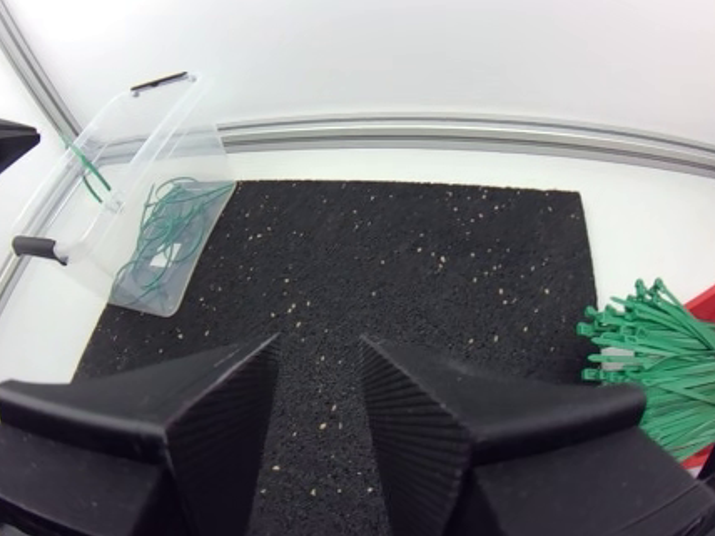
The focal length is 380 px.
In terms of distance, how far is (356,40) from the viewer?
0.438 metres

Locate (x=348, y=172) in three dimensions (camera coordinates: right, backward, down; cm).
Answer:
(-1.2, -51.8, -13.2)

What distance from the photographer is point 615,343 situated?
0.745ft

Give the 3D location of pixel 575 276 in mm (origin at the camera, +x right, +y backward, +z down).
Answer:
(231, -356, 12)

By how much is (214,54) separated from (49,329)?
515 millimetres

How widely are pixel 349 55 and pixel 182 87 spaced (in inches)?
9.02

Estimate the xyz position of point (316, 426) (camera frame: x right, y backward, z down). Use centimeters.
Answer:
(-3.5, -32.4, 14.5)

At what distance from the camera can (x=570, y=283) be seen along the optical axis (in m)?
0.354

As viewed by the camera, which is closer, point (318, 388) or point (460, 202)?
point (318, 388)

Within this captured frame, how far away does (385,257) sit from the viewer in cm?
41.2

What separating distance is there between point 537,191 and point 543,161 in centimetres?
8.2

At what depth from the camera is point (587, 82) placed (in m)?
0.400

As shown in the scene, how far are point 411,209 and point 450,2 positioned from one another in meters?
0.263

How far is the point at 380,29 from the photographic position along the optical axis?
1.367ft

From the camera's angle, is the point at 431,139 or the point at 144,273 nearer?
the point at 144,273

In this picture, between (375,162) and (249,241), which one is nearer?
(249,241)

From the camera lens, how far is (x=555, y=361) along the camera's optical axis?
31.5 centimetres

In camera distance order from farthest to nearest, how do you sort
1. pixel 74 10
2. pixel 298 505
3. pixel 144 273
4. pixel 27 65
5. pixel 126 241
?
pixel 27 65 > pixel 74 10 > pixel 144 273 > pixel 126 241 > pixel 298 505

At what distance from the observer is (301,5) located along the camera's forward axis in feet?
1.314

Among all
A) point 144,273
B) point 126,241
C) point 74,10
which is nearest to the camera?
point 126,241

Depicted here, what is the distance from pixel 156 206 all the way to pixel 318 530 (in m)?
0.367

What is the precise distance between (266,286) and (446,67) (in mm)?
365

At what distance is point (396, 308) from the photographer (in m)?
0.378
